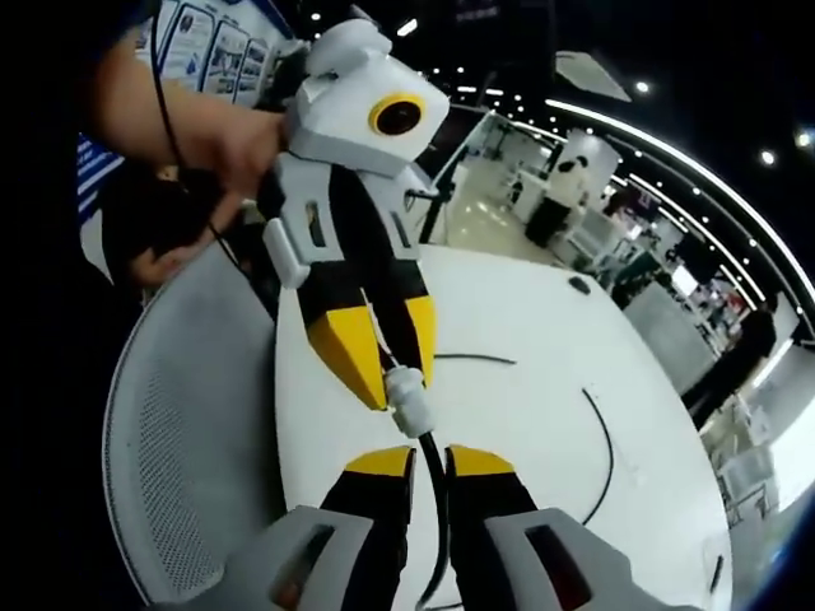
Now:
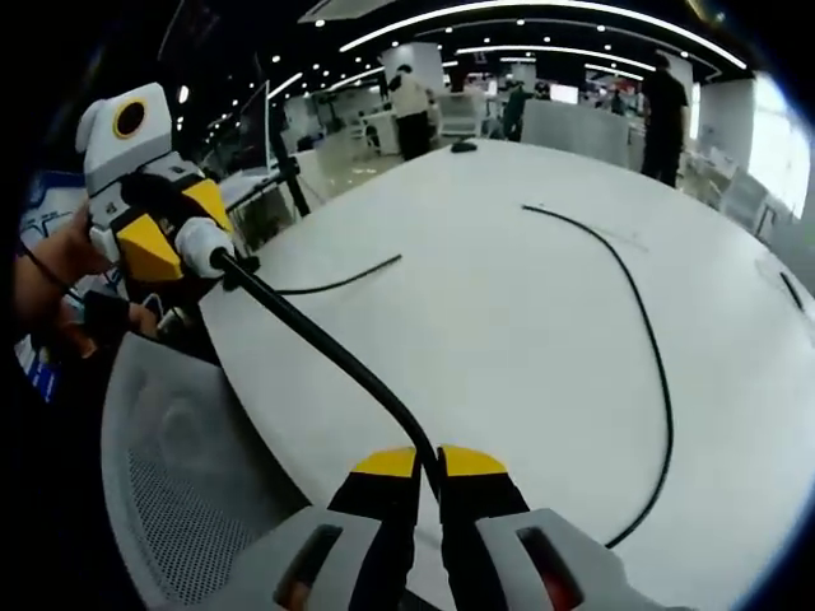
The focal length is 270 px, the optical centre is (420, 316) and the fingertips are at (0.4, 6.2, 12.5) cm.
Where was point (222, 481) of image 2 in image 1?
[225, 438]
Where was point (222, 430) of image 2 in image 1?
[247, 391]
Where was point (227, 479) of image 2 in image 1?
[230, 438]
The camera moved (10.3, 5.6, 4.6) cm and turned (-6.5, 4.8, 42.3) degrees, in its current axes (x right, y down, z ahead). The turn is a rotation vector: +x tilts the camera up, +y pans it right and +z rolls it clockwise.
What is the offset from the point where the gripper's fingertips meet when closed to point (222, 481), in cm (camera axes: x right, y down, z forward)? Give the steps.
Match in image 1: (225, 438)
Lens distortion: too large to triangulate
Depth ~ 17.3 cm
Right of the camera ~ -19.6 cm
Down from the camera ~ 16.3 cm
From the fingertips = (right, down, depth) - fingertips = (-19.6, 16.3, 17.3) - (0.4, 6.2, 12.5) = (-20.0, 10.1, 4.8) cm
Between the fingers? no
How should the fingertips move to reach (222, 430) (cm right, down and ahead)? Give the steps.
Match in image 1: (247, 391)
Lens distortion: too large to triangulate
Depth ~ 23.1 cm
Right of the camera ~ -23.2 cm
Down from the camera ~ 13.4 cm
From the fingertips = (right, down, depth) - fingertips = (-23.2, 13.4, 23.1) - (0.4, 6.2, 12.5) = (-23.6, 7.2, 10.6) cm
Between the fingers? no
